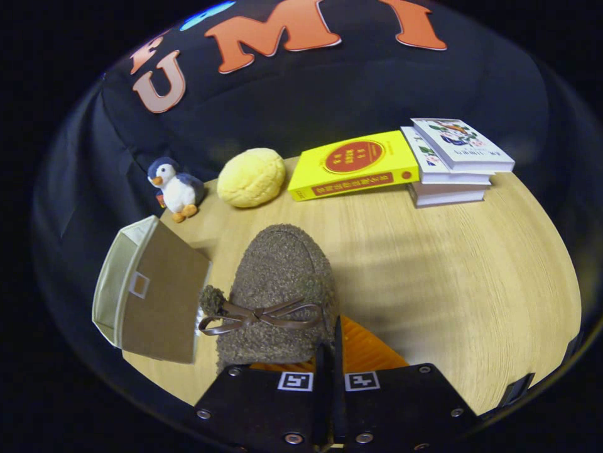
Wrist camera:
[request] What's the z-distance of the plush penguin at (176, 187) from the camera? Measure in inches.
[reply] 21.1 in.
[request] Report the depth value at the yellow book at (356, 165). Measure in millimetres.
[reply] 384 mm.
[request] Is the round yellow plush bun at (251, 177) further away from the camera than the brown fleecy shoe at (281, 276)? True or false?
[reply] True.
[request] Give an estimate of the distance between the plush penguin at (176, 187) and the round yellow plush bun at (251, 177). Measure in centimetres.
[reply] 29.7 cm.
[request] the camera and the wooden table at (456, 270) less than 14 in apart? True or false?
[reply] True.
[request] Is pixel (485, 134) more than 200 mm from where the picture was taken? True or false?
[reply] True.
